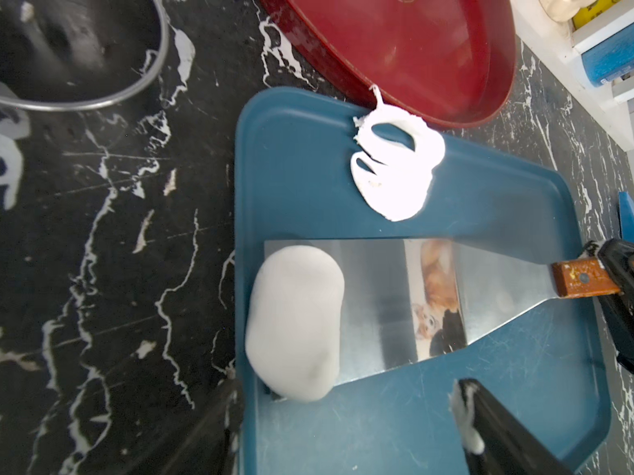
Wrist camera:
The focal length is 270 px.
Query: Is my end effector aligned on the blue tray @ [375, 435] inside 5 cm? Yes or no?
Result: No
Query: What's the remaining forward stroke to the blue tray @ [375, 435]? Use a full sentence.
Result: The gripper's remaining advance to be level with the blue tray @ [375, 435] is 29 mm.
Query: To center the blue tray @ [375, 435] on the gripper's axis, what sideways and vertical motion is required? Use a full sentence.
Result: It's 13 mm right and 76 mm down in the gripper's frame.
